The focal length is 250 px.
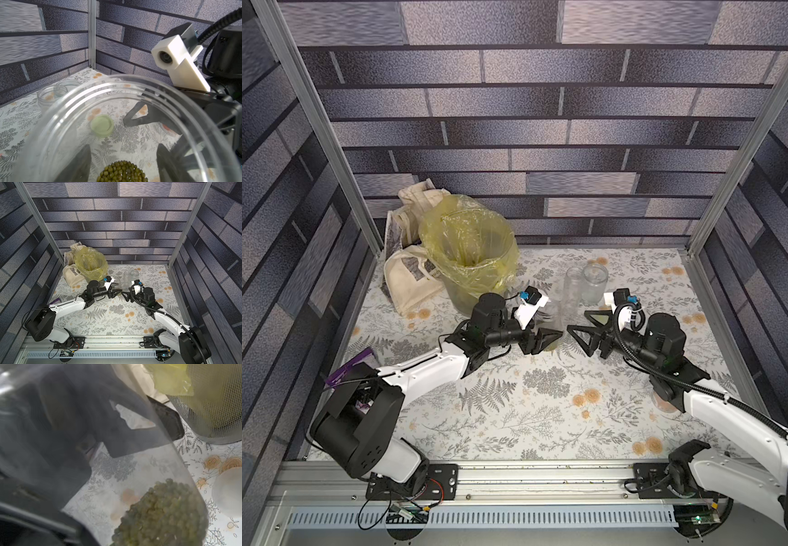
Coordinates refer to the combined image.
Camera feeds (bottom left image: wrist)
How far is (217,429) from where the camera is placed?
1.248ft

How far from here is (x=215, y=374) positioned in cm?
29.9

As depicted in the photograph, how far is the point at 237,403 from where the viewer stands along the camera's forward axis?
0.335m

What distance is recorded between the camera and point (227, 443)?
1.288ft

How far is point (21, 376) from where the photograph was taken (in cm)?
8.3
